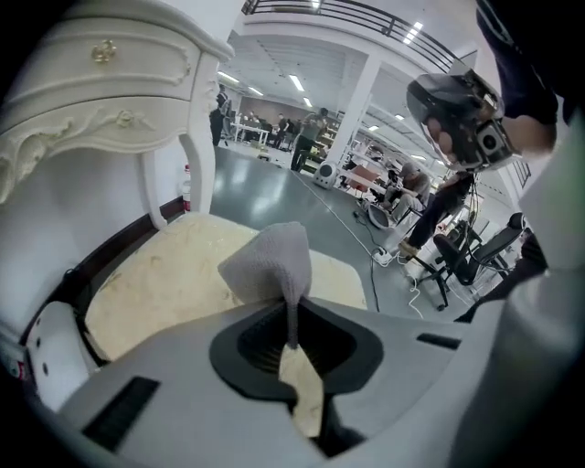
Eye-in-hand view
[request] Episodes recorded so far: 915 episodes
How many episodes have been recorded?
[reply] 915 episodes
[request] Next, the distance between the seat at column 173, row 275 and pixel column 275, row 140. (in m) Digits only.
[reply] 5.6
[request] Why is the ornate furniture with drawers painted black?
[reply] It isn't black; it's white.
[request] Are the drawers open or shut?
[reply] Shut
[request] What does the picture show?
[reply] A fisheye view from a gripper holding a grey fabric-like item beside an ornate white piece of furniture with drawers, with people and chairs in a large workspace behind.
